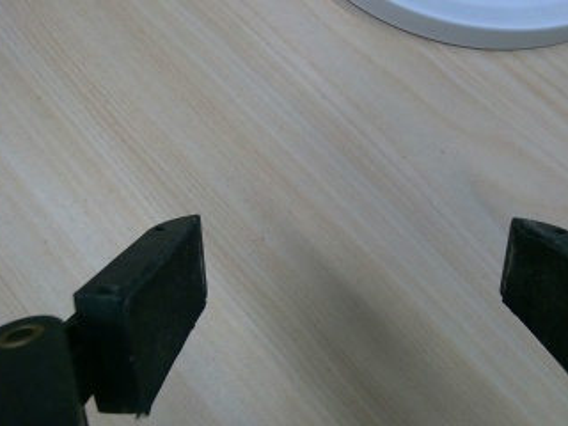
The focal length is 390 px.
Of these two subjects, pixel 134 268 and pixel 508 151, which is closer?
pixel 134 268

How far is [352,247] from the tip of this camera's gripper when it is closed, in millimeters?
40

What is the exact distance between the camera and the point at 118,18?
180 millimetres

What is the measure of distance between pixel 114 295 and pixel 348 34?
0.15m

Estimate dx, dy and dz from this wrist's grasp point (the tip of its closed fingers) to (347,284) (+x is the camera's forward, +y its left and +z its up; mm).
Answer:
(36, -5, -19)

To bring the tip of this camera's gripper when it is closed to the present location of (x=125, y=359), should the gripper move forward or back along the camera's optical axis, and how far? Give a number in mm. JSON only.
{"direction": "back", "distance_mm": 43}

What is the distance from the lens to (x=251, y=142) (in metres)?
0.16

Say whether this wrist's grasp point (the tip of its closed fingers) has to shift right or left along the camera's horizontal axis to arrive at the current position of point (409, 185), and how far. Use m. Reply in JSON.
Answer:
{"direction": "right", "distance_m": 0.032}

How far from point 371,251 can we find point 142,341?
0.10 metres

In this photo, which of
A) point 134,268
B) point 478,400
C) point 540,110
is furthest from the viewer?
point 540,110

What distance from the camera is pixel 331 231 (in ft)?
0.50

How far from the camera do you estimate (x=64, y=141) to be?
6.66 inches

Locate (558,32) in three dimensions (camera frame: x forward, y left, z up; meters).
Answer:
(0.154, -0.118, 0.077)

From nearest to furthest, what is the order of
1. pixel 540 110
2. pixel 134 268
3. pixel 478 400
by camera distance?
pixel 134 268
pixel 478 400
pixel 540 110

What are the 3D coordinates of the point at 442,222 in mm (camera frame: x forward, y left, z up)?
(149, -64, -4)

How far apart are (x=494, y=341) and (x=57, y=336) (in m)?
0.14

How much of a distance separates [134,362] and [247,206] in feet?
0.31

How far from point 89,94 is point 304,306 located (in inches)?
5.04

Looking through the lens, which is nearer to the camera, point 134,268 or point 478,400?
point 134,268

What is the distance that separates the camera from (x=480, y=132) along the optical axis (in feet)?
0.51

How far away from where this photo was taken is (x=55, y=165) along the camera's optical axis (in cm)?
16.7

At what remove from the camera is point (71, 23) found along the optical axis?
0.18 m

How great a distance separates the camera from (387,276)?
146 millimetres

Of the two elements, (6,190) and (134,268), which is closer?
(134,268)

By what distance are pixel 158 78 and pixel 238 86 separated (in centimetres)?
3.5

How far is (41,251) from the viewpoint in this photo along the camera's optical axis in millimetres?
160

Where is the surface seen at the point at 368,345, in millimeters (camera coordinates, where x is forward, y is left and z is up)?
(142, -32, -50)
